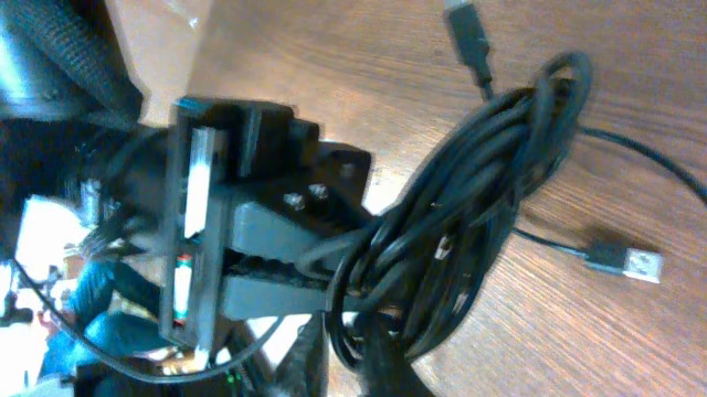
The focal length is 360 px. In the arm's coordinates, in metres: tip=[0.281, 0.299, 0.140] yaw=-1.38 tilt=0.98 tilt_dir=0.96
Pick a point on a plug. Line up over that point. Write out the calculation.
Plug: at (616, 259)
Spot straight below the gripper: (547, 302)
Error right in the picture ≈ 0.035 m
Error up in the picture ≈ 0.023 m
Picture right, in the arm's axes = (cos(yaw), sin(yaw)) = (cos(-1.38), sin(-1.38)) = (0.190, -0.982)
Picture up, in the arm's axes = (-sin(yaw), cos(yaw)) = (0.982, 0.190)
Move = error right * picture right + error up * picture up = 0.035 * (0.190, -0.982) + 0.023 * (0.982, 0.190) = (0.029, -0.030) m
Goal = tip + move = (0.281, 0.299) + (0.029, -0.030) = (0.310, 0.269) m
Distance to move = sqrt(0.029^2 + (-0.030)^2) = 0.042 m
Already lined up (within 0.02 m)? 0.042 >= 0.02, so no
